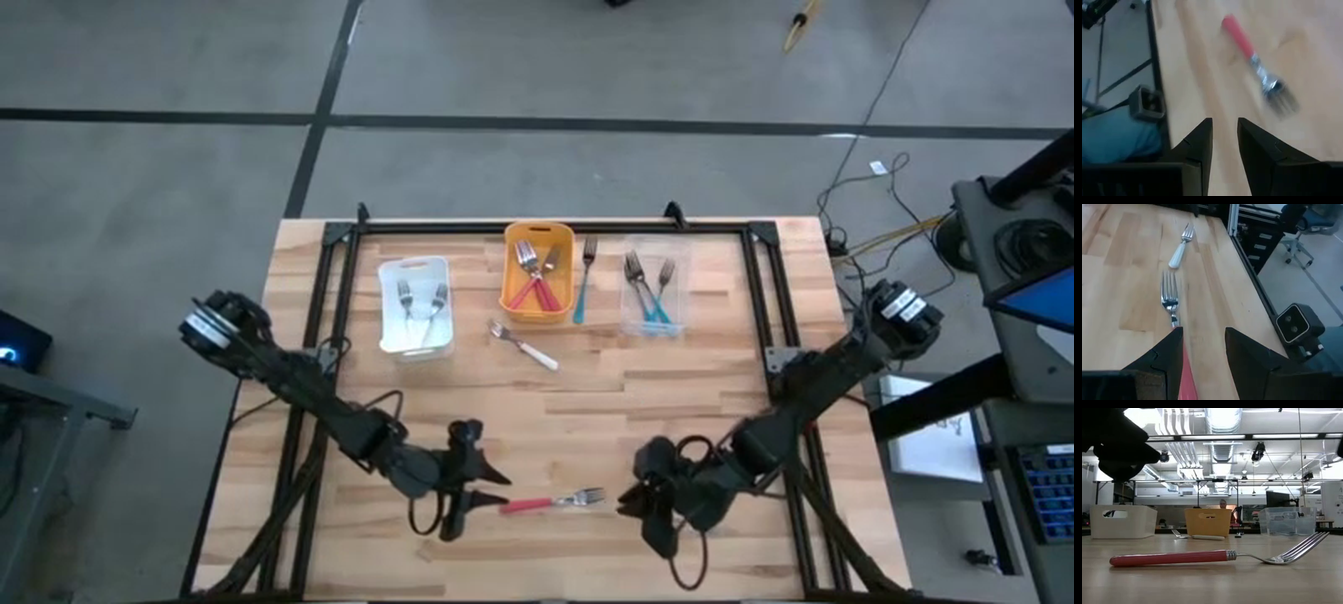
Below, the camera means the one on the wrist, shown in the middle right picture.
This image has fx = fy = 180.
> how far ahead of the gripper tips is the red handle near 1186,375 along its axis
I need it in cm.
About 5.5 cm
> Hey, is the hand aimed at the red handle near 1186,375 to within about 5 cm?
No
